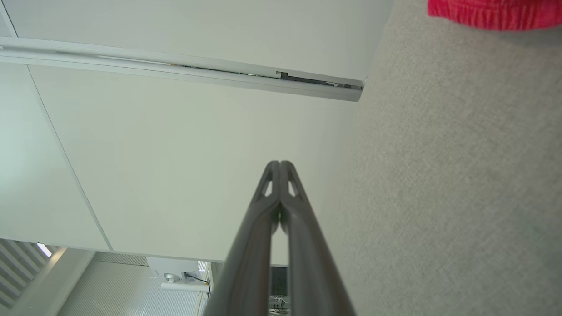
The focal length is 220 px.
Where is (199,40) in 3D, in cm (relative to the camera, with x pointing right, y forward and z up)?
(-22.2, 59.3, 32.0)

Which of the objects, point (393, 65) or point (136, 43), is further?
point (136, 43)

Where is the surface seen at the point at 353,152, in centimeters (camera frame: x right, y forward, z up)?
(11.8, 35.8, 0.9)

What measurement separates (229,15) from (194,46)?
0.426 ft

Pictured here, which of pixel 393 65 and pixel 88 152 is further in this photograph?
pixel 88 152

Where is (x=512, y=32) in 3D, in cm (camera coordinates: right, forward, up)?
(14.3, 12.6, 7.8)

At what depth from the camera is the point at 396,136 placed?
237 mm

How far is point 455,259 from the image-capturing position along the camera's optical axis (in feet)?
0.502

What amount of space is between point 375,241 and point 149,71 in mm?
702

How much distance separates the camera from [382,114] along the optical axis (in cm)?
27.8

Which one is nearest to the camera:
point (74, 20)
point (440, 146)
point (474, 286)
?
point (474, 286)

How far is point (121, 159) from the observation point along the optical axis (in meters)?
0.797

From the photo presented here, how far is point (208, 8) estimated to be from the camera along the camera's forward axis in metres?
0.550

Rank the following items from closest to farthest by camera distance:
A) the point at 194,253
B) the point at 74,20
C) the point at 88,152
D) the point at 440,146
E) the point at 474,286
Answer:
the point at 474,286
the point at 440,146
the point at 74,20
the point at 88,152
the point at 194,253

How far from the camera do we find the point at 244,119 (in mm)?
715

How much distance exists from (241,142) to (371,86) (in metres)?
0.515

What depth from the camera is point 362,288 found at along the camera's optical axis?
0.896ft

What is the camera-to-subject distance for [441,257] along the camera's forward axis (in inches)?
6.48

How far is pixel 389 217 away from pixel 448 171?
0.283 ft

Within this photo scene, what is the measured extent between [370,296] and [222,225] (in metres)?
0.863

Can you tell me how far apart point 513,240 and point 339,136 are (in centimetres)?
64.4

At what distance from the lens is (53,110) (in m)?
0.687

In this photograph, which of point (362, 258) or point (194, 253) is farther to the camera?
point (194, 253)
